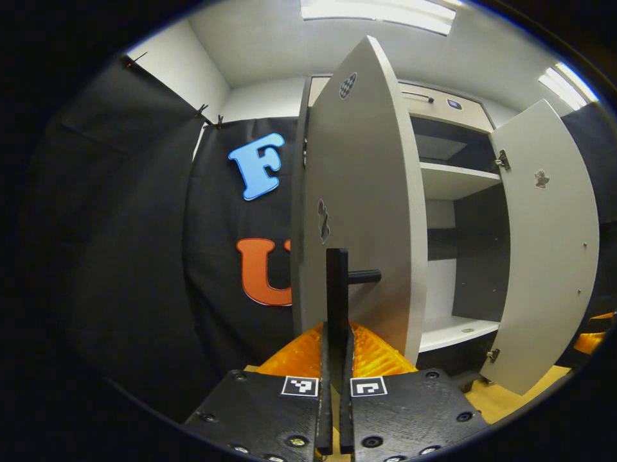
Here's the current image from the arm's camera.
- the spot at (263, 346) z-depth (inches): 27.9
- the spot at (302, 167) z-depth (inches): 12.5
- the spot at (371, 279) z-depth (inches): 5.3
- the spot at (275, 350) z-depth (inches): 27.8
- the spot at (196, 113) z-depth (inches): 28.1
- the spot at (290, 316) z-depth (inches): 28.6
